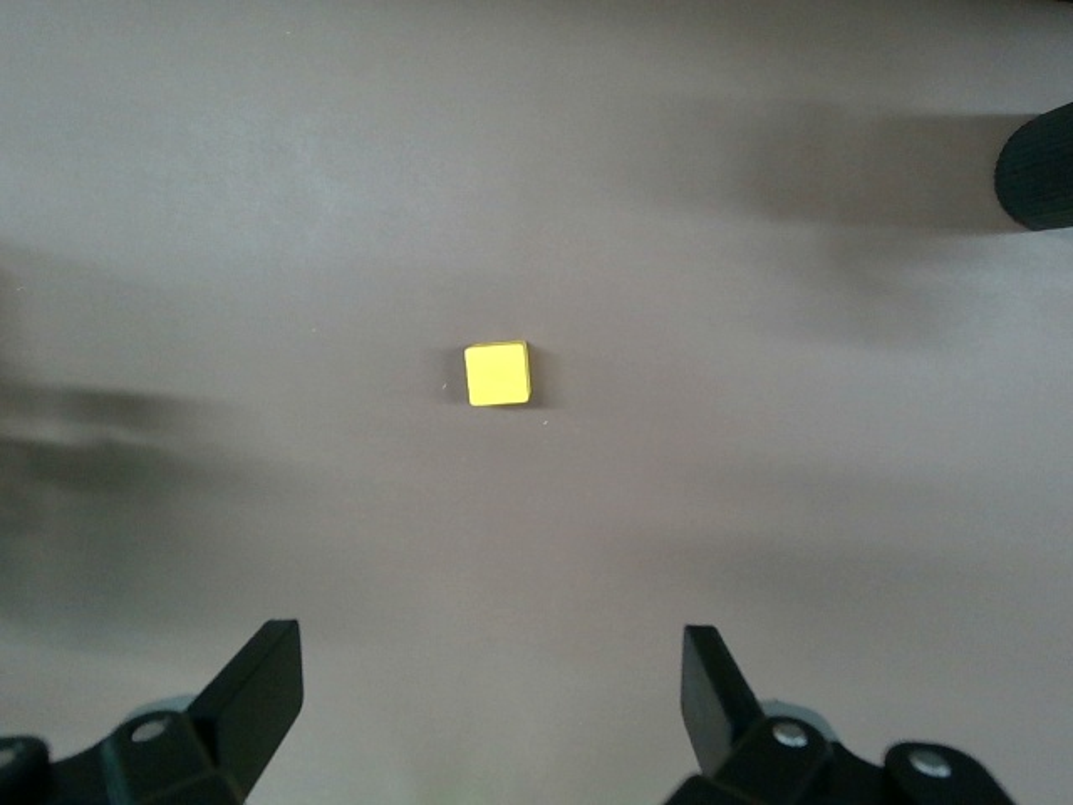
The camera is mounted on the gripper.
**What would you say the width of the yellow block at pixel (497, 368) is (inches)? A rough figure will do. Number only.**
2

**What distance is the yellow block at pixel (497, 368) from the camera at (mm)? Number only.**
544

